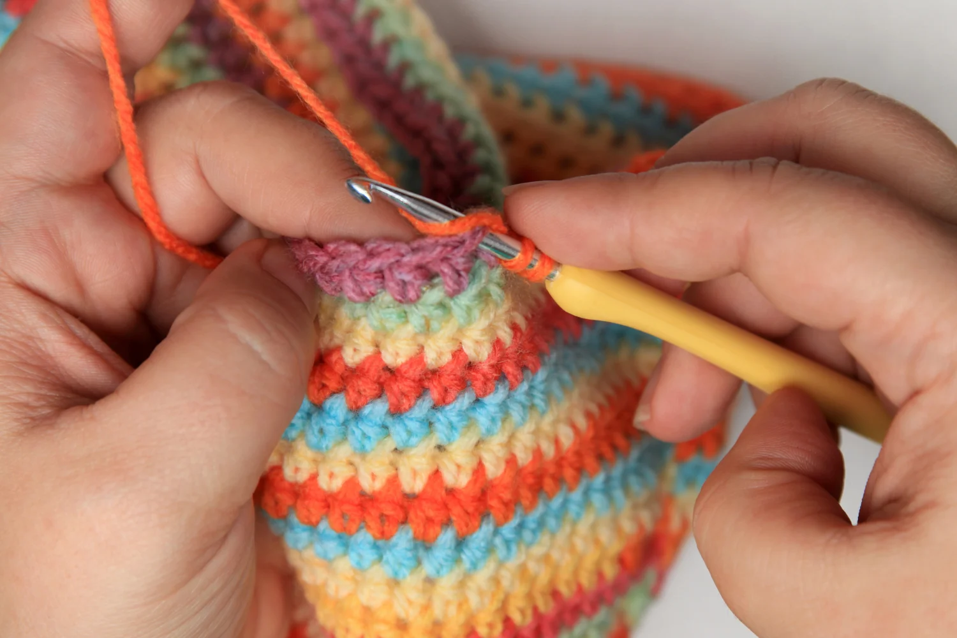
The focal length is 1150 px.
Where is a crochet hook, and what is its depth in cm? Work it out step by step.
Pixel: (672, 323)
Opposite edges: (346, 182), (890, 419)
Span in pixels = √((890 − 346)² + (419 − 182)²) = 593 px
Physical span ≈ 9.2 cm
Depth = focal length × physical span ÷ span in pixels = 1150 × 9.2 ÷ 593 = 17.8 cm
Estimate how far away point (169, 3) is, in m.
0.182
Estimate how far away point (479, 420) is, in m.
0.182
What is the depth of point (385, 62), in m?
0.210
